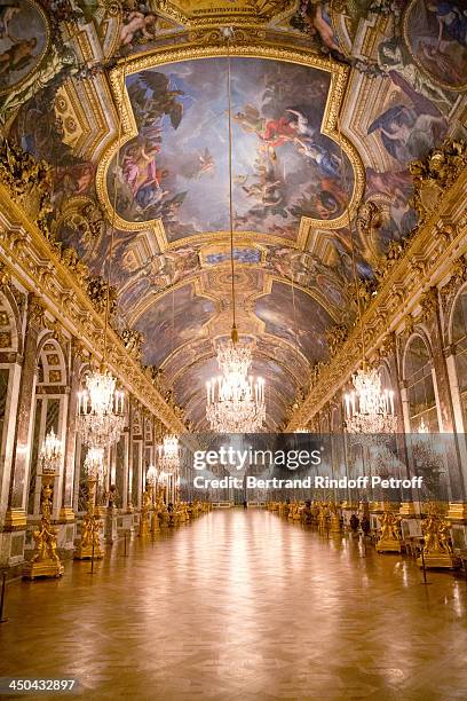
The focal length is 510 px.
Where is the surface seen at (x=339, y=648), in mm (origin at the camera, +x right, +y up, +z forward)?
(878, -2474, 4207)

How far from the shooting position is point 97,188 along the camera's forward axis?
1146 centimetres

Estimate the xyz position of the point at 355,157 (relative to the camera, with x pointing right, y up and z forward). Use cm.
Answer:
(263, 416, 1094)

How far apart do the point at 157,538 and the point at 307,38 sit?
538 inches

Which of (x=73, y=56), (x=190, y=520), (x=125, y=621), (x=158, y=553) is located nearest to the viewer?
(x=125, y=621)

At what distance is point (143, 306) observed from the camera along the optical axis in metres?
17.7

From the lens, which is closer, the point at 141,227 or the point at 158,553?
the point at 158,553

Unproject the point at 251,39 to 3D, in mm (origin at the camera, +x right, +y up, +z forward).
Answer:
(310, 5425, 8852)

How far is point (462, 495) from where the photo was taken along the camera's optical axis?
860 cm

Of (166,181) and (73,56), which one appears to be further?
(166,181)

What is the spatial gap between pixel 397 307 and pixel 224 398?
5699 millimetres

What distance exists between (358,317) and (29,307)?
9257 mm

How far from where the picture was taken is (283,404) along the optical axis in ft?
114

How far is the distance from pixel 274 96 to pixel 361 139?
1978 millimetres

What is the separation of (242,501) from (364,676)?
5098cm

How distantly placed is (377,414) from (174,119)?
721cm

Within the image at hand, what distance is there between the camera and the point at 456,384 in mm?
9188

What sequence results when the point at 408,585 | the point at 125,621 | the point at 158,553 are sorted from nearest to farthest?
1. the point at 125,621
2. the point at 408,585
3. the point at 158,553

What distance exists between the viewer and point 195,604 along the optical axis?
604 centimetres

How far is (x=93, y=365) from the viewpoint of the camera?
14086 millimetres

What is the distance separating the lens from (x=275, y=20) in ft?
27.8

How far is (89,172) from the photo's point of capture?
1096 centimetres

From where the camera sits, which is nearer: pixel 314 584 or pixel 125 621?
pixel 125 621
